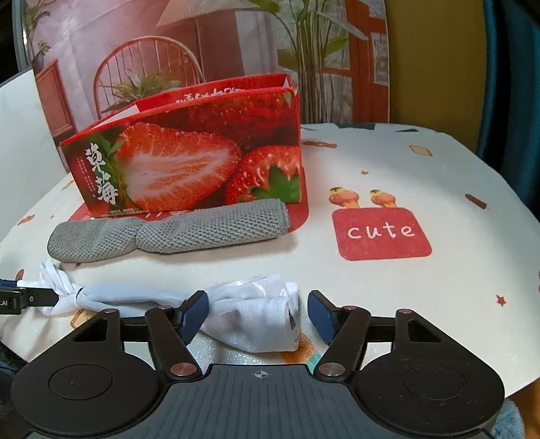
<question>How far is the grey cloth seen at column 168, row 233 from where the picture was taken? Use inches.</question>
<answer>9 inches</answer>
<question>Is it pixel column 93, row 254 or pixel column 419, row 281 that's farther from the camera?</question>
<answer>pixel column 93, row 254</answer>
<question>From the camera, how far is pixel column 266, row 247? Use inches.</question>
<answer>9 inches</answer>
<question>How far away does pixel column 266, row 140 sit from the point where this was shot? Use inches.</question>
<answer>9 inches</answer>
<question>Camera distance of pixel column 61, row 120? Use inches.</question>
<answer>27 inches</answer>
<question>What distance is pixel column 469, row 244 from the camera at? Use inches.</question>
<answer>8 inches</answer>
